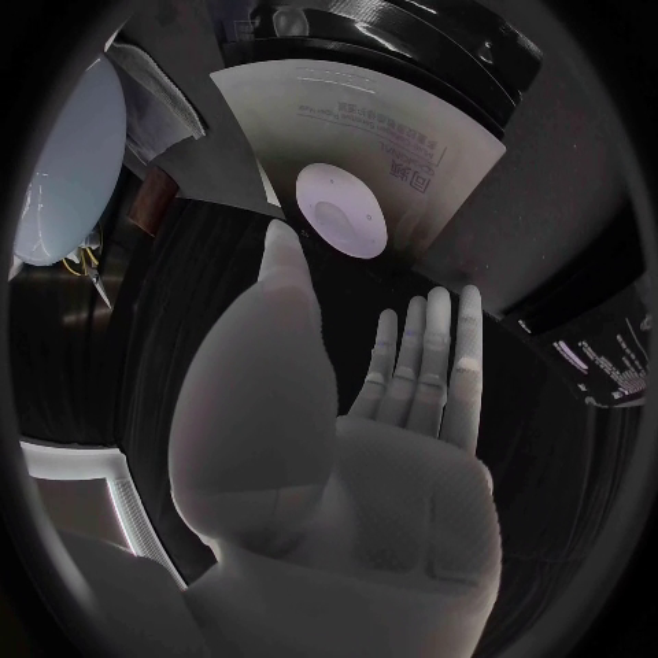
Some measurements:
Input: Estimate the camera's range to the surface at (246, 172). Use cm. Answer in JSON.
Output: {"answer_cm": 15.9}
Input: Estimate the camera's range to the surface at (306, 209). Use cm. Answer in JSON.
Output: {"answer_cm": 14.8}
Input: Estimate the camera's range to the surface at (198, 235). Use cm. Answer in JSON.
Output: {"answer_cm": 78.8}
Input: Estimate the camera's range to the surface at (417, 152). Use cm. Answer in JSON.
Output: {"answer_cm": 6.1}
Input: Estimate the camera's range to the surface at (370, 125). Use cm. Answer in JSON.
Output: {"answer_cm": 6.1}
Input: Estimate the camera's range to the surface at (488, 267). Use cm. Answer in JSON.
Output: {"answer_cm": 10.3}
